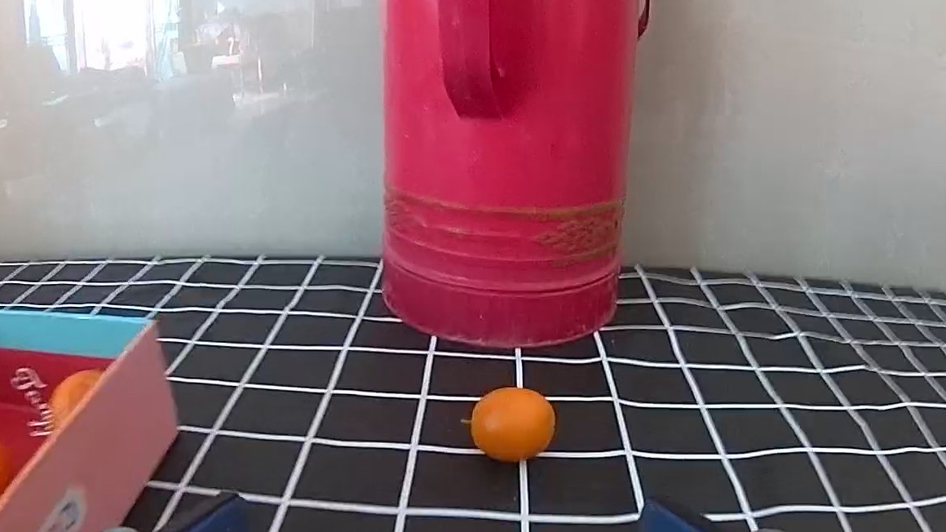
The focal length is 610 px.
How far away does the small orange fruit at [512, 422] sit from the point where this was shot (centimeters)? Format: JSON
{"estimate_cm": 23.5}

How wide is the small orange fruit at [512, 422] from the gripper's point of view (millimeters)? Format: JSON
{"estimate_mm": 34}

